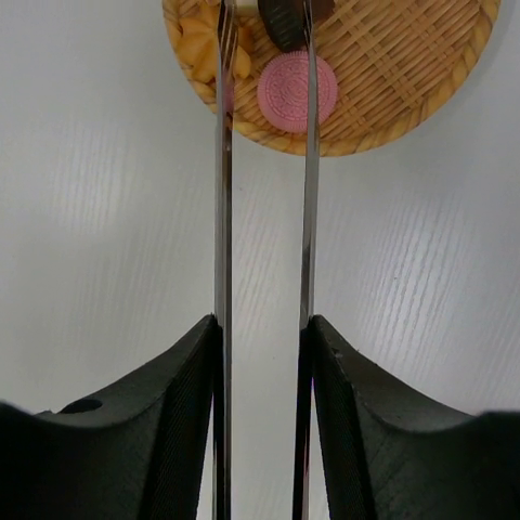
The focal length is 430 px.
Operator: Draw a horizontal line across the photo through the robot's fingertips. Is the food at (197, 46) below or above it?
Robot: In the photo, the food at (197, 46) is above the robot's fingertips.
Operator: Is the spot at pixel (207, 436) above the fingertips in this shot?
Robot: No.
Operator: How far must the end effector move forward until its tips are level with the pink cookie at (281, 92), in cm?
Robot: Looks like 14.0 centimeters.
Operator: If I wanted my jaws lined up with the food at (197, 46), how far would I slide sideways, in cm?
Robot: 3.6 centimeters to the left to line up with the food at (197, 46).
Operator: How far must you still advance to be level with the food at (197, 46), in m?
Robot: That'd be 0.152 meters.
